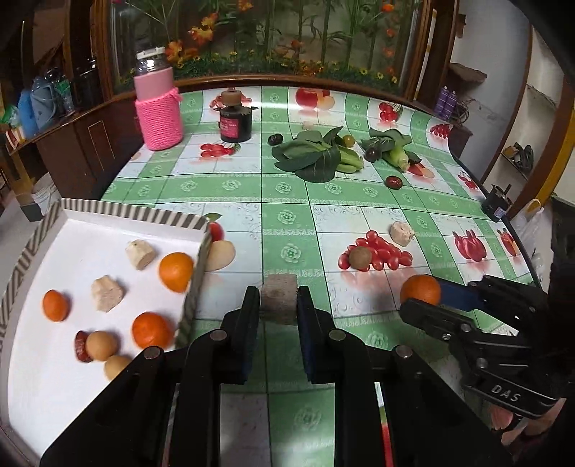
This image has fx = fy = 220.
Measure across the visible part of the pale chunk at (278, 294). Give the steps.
True span: about 2.8 cm
Endpoints: (277, 323), (280, 273)
Span in the image = sqrt((280 - 277)^2 + (323 - 273)^2) = 50 px
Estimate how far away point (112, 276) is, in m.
0.17
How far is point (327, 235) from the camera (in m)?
0.23
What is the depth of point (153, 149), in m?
0.33
